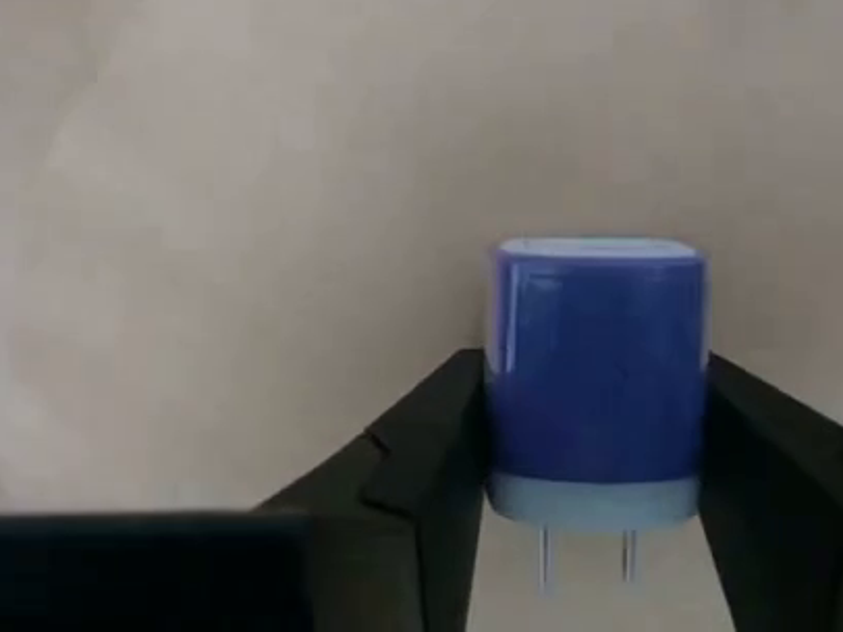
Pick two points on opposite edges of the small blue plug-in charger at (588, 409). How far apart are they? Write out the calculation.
Real size ≈ 2.8 cm
Edge pixels: (488, 409), (704, 409)
Apparent size = 704 − 488 = 216 px
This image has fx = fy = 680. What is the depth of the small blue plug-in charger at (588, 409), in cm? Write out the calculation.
Distance = focal length × real size / apparent size = 680 × 2.8 / 216 = 8.8 cm
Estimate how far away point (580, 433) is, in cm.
8.5
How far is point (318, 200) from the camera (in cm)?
11.6
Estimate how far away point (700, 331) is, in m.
0.089
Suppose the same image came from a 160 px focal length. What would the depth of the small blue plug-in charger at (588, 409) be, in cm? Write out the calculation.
Distance = focal length × real size / apparent size = 160 × 2.8 / 216 = 2.1 cm
